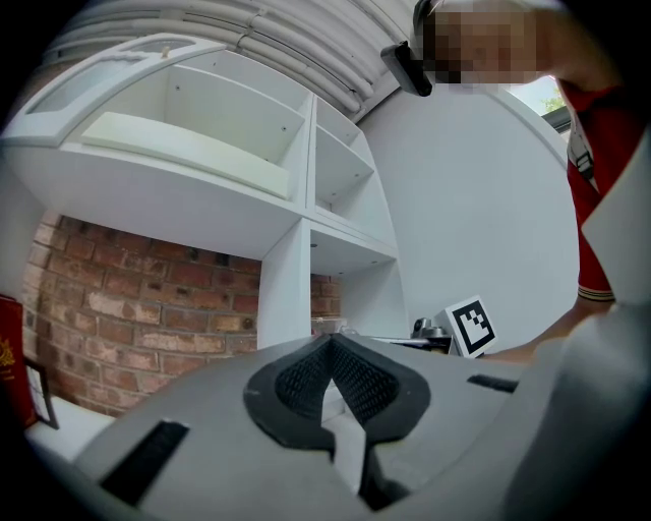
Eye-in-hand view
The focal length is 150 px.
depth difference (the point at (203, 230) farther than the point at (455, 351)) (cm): 12
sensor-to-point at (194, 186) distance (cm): 14
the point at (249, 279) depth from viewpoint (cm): 43
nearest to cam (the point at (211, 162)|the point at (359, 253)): point at (211, 162)
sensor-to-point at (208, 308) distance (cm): 33
